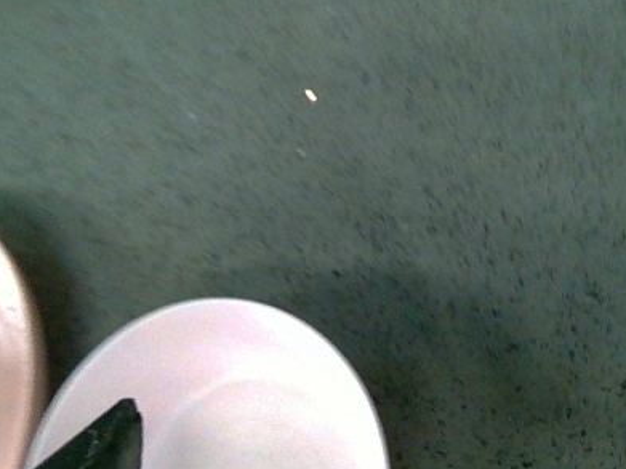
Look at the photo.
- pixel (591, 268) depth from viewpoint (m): 0.207
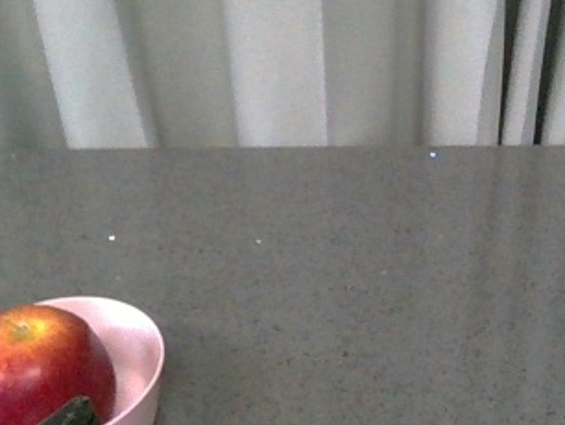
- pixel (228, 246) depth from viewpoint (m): 0.570
